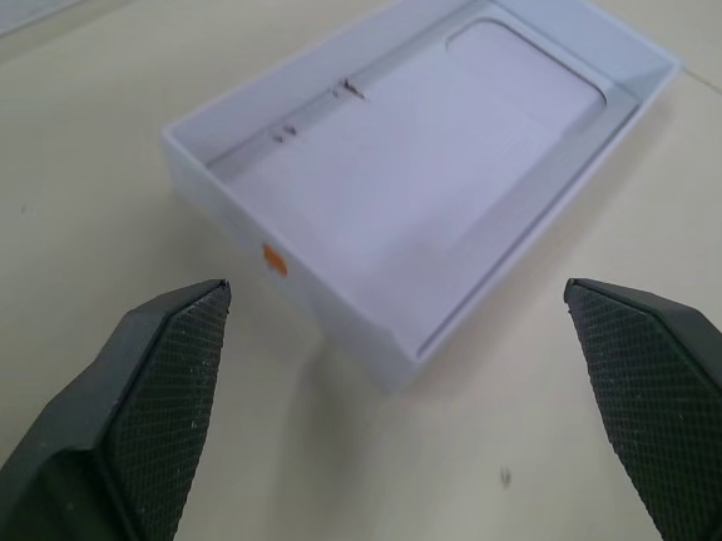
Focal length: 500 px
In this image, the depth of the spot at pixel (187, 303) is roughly 8 cm.
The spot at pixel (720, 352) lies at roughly 7 cm from the camera.
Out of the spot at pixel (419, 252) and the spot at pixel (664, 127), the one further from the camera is the spot at pixel (664, 127).
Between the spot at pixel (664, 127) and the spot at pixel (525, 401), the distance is 15 cm.
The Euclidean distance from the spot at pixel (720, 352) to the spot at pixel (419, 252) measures 10 cm.
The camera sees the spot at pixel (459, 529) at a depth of 12 cm.
